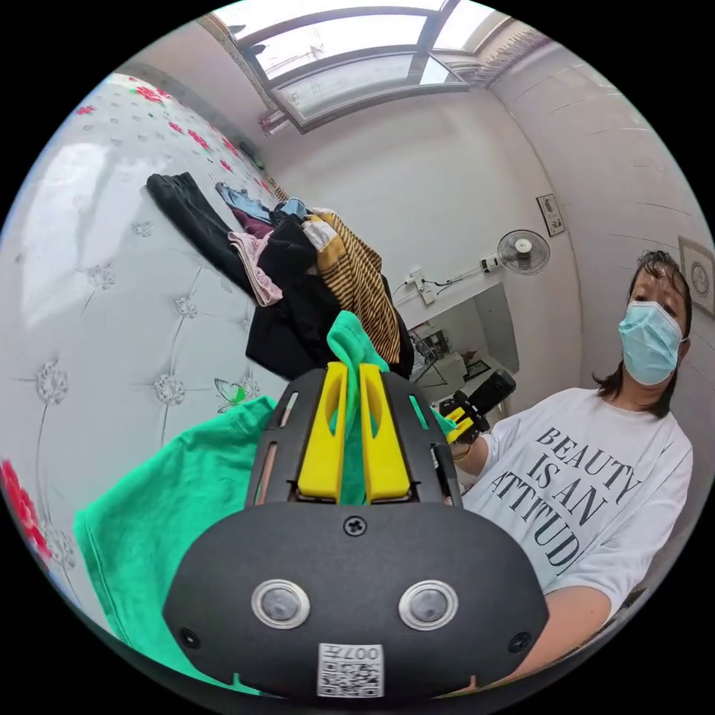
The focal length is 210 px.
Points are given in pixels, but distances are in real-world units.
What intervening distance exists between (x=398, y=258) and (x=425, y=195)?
0.655 meters

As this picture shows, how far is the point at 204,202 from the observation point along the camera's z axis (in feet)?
1.007

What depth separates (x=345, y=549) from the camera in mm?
40

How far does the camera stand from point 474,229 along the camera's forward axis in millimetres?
1552

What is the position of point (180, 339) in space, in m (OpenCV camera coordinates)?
(-0.220, -0.030, 0.201)

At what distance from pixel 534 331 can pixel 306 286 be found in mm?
2744

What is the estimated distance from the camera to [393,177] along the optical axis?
1374mm

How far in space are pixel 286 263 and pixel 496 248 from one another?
2.098 meters

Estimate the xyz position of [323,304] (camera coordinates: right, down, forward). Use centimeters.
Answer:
(-10.0, -16.5, 56.1)

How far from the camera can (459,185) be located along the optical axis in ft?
4.495

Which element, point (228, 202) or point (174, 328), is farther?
point (228, 202)

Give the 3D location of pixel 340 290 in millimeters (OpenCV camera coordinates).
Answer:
(-56, -217, 592)

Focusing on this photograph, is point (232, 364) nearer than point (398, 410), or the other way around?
point (398, 410)

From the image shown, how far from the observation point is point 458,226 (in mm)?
1556

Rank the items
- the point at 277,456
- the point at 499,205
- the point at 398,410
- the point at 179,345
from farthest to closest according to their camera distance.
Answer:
1. the point at 499,205
2. the point at 179,345
3. the point at 398,410
4. the point at 277,456

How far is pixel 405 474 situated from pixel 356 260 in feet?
2.209

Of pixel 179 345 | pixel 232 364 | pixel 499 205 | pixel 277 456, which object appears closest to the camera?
pixel 277 456

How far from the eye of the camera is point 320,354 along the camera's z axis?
0.554 meters

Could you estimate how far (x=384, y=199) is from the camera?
4.846 ft

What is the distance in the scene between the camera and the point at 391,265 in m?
1.754

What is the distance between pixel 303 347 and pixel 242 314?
179 mm

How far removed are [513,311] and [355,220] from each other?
1901mm
